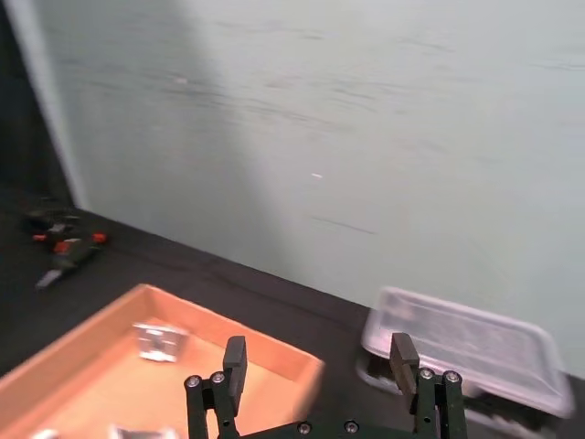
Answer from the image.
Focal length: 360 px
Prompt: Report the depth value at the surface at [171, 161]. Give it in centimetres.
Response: 85.5

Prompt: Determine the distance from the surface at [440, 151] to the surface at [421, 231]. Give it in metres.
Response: 0.149

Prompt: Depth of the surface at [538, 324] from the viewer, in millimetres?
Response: 619

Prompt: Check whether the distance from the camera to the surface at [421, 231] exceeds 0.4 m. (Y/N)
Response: Y

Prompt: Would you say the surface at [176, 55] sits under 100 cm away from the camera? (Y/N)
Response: Y

